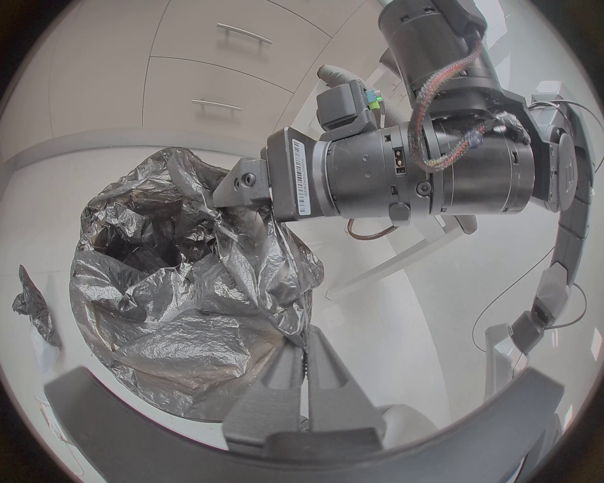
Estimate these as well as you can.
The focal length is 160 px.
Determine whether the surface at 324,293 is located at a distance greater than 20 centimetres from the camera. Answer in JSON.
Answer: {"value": true}
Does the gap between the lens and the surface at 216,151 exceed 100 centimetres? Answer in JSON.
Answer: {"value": false}
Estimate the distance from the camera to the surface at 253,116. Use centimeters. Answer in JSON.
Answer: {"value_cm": 46.3}
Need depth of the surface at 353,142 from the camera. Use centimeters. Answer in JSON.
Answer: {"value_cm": 8.4}
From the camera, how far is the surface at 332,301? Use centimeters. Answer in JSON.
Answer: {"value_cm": 53.1}
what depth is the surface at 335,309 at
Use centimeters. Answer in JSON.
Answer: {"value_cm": 52.3}
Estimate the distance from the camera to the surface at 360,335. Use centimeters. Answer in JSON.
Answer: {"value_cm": 52.2}
